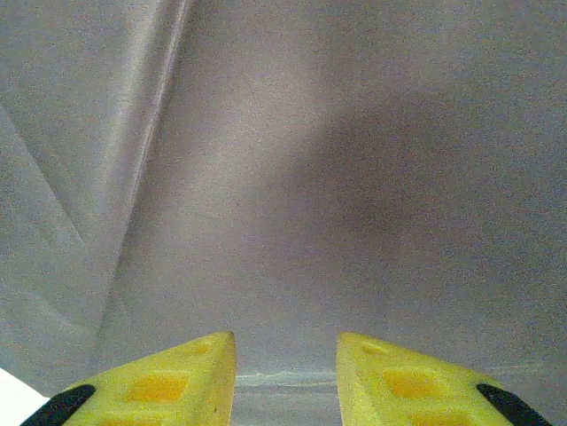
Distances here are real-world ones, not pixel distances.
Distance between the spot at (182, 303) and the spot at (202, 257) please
0.031 m
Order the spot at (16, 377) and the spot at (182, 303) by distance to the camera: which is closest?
the spot at (182, 303)
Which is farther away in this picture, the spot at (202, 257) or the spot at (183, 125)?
the spot at (202, 257)
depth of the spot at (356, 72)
0.102 m
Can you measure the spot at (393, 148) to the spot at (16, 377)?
0.285 m
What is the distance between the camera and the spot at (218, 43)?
0.109 m
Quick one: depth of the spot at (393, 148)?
0.109 m
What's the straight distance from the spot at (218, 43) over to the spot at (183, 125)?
0.031 m
